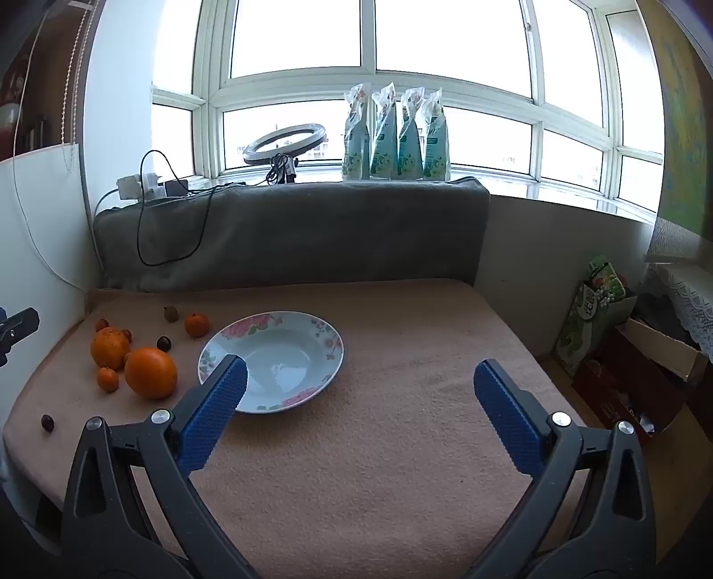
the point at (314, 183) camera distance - 42.6cm
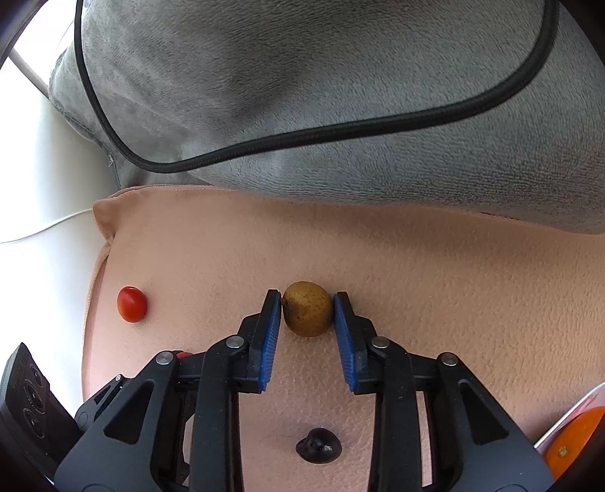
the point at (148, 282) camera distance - 17.2cm
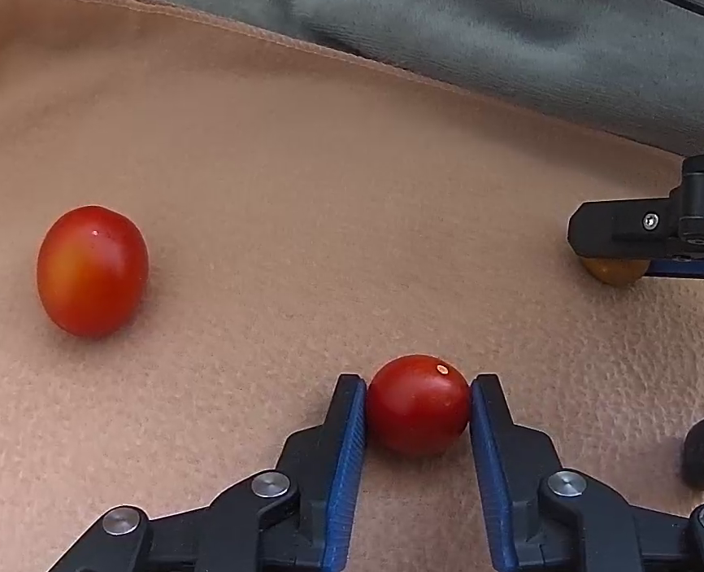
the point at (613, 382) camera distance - 14.2cm
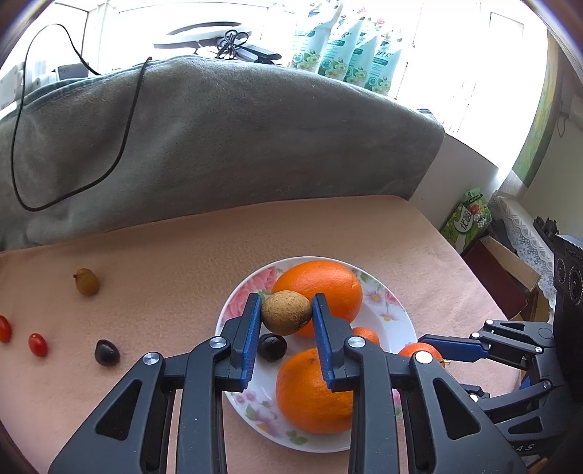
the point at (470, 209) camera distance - 55.2cm
